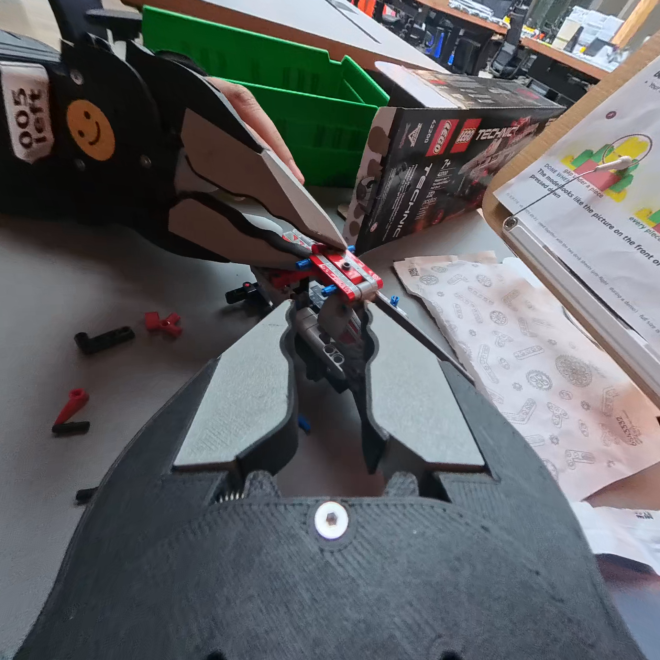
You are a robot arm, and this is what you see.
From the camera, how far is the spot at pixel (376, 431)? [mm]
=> Roughly 70 millimetres.
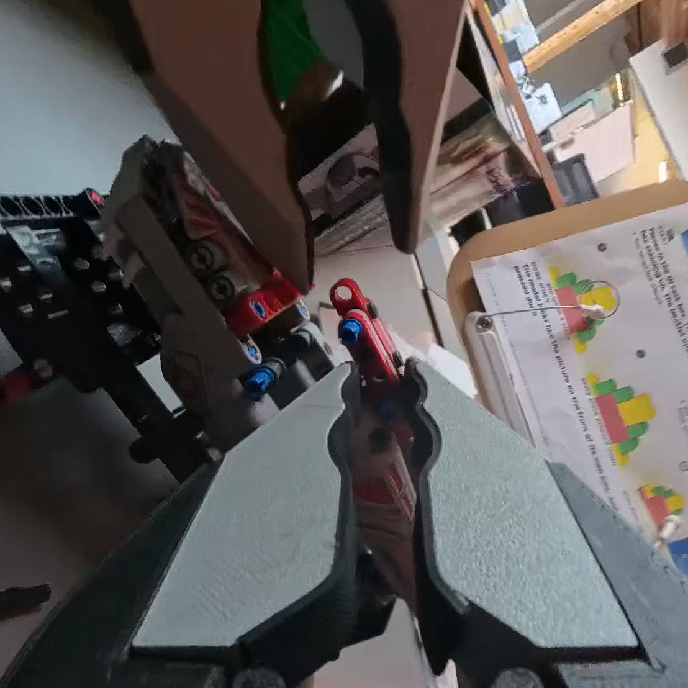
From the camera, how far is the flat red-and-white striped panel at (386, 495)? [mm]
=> Roughly 143 millimetres.
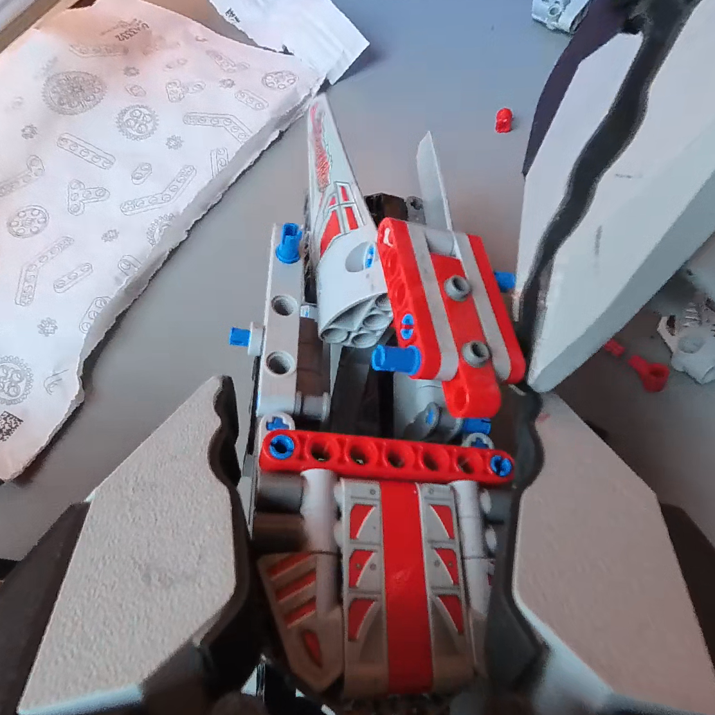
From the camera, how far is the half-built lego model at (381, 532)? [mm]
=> Roughly 95 millimetres.
